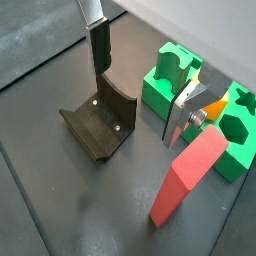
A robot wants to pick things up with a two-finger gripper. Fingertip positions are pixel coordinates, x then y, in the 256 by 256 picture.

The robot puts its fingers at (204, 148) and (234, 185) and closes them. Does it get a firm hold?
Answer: No

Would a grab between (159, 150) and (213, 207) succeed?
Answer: Yes

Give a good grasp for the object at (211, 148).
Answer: [[175, 150], [207, 192]]

